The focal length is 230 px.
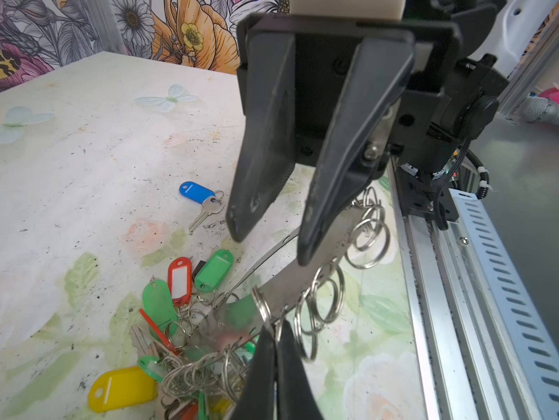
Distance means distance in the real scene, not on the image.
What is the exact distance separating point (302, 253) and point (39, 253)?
11.65 inches

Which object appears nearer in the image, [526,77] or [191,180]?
[191,180]

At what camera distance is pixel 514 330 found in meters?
0.229

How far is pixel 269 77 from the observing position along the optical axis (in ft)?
0.291

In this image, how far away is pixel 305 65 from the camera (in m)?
0.105

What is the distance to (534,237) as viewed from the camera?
30.9 centimetres

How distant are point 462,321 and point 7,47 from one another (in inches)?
33.51

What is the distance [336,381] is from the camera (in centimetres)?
19.0

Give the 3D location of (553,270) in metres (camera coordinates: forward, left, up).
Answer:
(0.277, -0.315, -0.065)

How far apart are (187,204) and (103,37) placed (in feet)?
2.173

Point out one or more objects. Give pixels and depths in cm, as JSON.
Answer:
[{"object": "yellow tag", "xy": [120, 387], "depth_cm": 16.9}, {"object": "red tag", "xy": [179, 278], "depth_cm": 22.1}, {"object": "blue tag", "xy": [196, 191], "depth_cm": 30.0}, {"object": "aluminium rail", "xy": [432, 291], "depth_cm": 24.9}, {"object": "metal key", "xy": [205, 214], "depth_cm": 28.3}, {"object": "green tag", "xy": [213, 268], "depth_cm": 22.8}]

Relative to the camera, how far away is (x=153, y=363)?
0.573ft

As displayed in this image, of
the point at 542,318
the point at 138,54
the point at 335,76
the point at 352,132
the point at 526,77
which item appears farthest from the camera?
the point at 138,54

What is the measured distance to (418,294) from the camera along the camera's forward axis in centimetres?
25.4

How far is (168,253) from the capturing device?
0.811 ft

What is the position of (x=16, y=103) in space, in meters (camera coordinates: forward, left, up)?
(0.407, 0.470, 0.178)

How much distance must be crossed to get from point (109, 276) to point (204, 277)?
93 mm

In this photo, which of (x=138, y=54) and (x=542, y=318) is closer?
(x=542, y=318)
